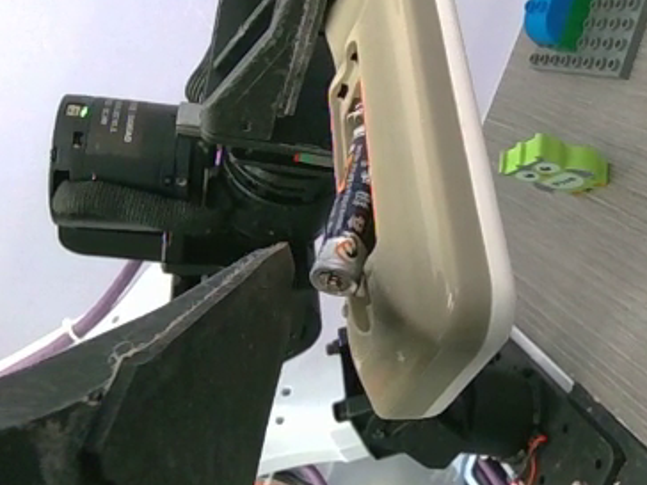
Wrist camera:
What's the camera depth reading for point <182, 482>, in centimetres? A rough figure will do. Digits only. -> 11
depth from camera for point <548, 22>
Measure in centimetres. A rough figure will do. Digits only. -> 57
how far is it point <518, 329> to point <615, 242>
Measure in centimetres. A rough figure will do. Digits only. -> 12
